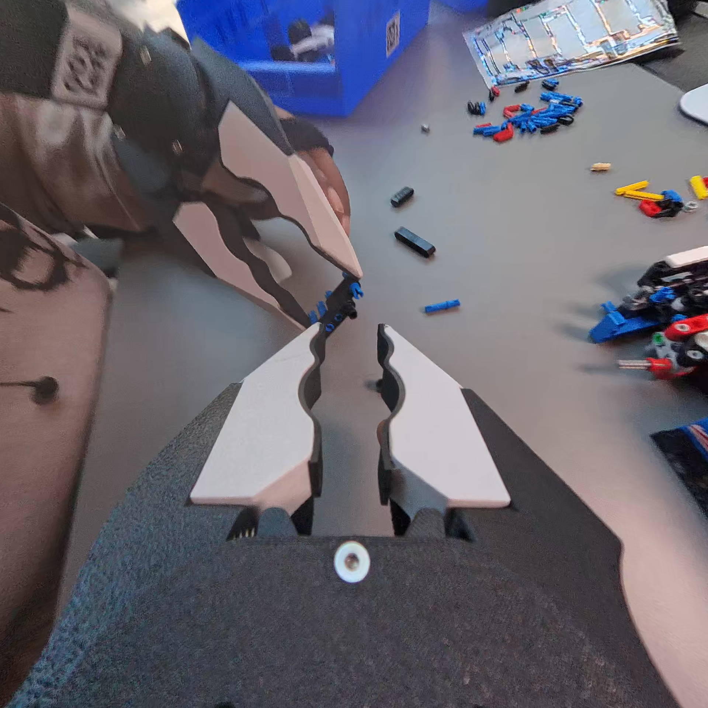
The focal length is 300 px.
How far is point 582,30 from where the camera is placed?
34.7 centimetres

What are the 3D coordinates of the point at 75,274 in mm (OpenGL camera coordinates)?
(-233, 66, -249)

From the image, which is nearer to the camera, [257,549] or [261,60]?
[257,549]

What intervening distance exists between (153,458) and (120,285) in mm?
182

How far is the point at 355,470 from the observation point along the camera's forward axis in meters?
0.175

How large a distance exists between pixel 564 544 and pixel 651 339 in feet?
0.640

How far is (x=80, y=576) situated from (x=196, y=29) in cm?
54.6

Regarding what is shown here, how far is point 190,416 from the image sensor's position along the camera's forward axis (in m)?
0.209

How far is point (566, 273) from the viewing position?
21.3 centimetres

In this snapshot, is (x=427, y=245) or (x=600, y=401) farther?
(x=427, y=245)

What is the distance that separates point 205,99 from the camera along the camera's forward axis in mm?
146

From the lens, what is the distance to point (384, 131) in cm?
33.4

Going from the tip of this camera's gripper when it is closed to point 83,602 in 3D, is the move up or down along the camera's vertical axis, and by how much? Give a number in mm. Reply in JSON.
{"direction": "down", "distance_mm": 54}

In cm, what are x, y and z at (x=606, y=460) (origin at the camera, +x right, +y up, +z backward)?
(13.3, -5.6, -15.6)

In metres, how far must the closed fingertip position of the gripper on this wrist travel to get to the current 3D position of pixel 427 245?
0.124

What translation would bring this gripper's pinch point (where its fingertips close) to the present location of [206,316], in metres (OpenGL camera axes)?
(-0.124, 0.017, -0.097)

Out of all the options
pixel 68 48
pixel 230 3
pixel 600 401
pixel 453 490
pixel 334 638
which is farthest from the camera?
pixel 230 3

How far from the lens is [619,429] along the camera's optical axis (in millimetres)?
162

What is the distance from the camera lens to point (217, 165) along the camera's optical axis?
171 mm

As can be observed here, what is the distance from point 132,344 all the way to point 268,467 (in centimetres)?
24.6

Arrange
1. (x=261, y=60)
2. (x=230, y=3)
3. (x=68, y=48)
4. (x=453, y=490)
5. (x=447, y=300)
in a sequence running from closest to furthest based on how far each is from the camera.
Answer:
(x=453, y=490), (x=68, y=48), (x=447, y=300), (x=230, y=3), (x=261, y=60)

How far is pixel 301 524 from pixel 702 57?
57.3cm

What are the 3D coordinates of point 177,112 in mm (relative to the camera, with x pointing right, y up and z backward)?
(-89, 122, -150)

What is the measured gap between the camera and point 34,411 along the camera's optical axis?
19.4 cm

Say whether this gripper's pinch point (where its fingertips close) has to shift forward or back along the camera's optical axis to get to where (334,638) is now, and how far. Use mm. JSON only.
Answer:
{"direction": "back", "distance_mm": 111}

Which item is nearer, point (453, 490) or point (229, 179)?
point (453, 490)

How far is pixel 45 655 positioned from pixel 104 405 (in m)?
0.233
